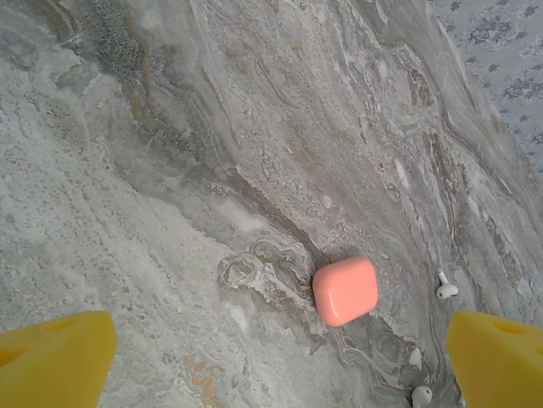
the orange case seen at (345, 291) depth (from camera) (inches):
9.6
measured depth of the spot at pixel (528, 310) (inches):
19.1
larger camera distance the spot at pixel (204, 392) or the spot at pixel (378, 135):
spot at pixel (378, 135)
viewer distance to the spot at pixel (360, 142) (inches):
12.1
lens-to-spot at pixel (227, 44) distance (inches):
9.3
depth to the spot at pixel (312, 204) (inches):
10.4
estimated depth of the spot at pixel (77, 233) (inches):
6.6
